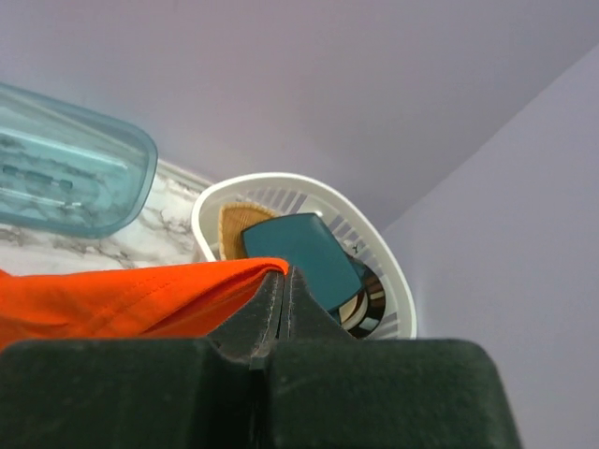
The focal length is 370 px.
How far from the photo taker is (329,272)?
0.62 meters

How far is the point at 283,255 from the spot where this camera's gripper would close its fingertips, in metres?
0.46

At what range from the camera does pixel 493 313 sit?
0.49 m

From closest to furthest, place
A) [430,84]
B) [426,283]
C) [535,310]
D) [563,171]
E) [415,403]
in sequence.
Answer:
[415,403] < [535,310] < [563,171] < [430,84] < [426,283]

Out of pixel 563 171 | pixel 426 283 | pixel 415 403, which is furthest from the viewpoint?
pixel 426 283

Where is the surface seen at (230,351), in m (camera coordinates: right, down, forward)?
(-0.014, 0.024, 0.070)

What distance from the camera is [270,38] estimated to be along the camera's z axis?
1.816 ft

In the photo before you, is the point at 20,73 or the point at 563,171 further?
the point at 20,73

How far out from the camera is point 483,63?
0.53 meters

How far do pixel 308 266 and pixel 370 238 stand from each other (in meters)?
0.16

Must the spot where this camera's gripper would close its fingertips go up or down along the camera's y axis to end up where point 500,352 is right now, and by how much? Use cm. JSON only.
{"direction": "down", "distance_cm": 14.1}

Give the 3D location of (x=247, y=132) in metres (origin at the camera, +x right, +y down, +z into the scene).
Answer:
(-0.103, -0.178, 0.695)

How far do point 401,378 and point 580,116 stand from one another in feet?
1.96

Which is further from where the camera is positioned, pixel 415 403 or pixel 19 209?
pixel 19 209

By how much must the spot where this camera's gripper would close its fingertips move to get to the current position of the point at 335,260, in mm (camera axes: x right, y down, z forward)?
(64, 39, 491)

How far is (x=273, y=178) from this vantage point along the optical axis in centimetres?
66.4

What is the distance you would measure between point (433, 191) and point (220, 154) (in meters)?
0.43

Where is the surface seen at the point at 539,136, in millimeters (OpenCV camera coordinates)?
(347, -132, 531)

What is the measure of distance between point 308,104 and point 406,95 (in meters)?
0.16

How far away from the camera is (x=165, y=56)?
0.60 meters

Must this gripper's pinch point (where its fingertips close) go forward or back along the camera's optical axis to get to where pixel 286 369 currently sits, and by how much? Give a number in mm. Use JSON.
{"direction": "back", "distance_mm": 116}

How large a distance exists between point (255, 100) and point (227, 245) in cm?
26.2

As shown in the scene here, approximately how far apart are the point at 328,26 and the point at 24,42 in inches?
20.42

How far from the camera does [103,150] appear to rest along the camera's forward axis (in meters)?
0.71

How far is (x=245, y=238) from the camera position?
58.9 centimetres

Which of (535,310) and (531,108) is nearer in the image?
(535,310)

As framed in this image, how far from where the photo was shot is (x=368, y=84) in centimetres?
58.8
